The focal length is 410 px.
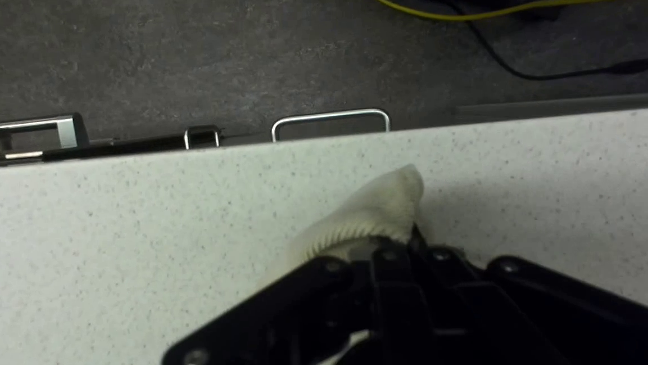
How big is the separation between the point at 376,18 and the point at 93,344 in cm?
102.3

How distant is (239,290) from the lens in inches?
11.22

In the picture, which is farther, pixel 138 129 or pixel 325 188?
pixel 138 129

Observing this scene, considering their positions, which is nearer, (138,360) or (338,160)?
(338,160)

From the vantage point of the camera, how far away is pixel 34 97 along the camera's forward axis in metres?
1.27

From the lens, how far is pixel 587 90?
107.0cm

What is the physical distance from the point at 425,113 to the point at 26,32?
47.74 inches

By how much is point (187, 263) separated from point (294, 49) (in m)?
0.97

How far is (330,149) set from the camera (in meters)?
0.26

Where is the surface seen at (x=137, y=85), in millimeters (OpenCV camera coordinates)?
(-564, -292, 1233)

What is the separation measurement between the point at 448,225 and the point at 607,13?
3.565 feet

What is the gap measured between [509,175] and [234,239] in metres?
0.18

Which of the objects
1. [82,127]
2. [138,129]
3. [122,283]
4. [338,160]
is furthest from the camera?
[138,129]

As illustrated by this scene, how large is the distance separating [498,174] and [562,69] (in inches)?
39.42

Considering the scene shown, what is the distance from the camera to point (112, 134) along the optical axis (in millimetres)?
1271

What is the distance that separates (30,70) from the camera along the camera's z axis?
4.124 feet

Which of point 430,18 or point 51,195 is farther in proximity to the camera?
point 430,18

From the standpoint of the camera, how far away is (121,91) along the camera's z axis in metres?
1.24

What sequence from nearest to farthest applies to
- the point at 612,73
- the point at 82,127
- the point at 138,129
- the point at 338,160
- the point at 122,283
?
the point at 338,160, the point at 122,283, the point at 82,127, the point at 612,73, the point at 138,129

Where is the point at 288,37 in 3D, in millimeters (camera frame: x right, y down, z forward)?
(-99, -404, 1147)

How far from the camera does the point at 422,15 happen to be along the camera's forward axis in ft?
3.53

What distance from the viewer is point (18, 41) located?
4.071 ft

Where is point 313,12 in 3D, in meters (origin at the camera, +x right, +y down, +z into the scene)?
(-0.028, -0.462, 1.124)
